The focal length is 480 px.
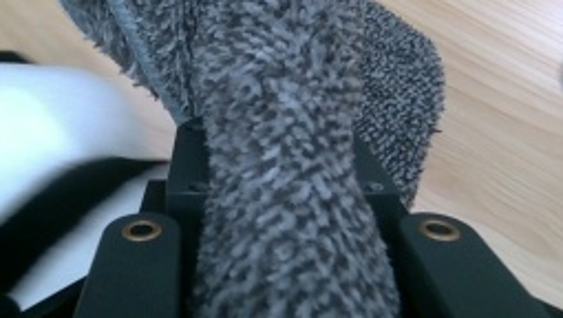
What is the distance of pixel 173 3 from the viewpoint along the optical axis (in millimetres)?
91

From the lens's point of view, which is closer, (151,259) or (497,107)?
(151,259)

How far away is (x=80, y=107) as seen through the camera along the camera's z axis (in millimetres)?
181

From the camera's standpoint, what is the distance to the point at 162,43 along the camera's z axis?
93 mm

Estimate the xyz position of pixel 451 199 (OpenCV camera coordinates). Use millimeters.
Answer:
(87, 21, 264)

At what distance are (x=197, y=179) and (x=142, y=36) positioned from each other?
33 millimetres

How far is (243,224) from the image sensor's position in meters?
0.071

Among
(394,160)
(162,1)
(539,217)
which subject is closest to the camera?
(162,1)

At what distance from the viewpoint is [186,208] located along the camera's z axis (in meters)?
0.080

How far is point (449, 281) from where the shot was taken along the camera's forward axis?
0.220 feet

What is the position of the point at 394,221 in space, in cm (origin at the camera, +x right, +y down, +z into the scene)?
(1.8, 1.0, 8.3)

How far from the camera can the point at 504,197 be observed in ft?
0.869

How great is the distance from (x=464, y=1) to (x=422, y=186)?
126 millimetres

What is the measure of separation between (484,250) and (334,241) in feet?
0.074

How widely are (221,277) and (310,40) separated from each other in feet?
0.144

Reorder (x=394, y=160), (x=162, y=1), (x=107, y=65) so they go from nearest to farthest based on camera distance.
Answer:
(x=162, y=1) → (x=394, y=160) → (x=107, y=65)

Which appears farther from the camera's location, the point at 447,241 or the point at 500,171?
the point at 500,171

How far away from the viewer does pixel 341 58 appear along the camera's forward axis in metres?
0.089

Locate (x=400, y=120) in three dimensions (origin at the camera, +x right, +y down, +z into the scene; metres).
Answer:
(0.034, -0.011, 0.144)

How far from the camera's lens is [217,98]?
3.31 inches

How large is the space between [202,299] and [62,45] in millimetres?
277

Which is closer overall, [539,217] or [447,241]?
[447,241]
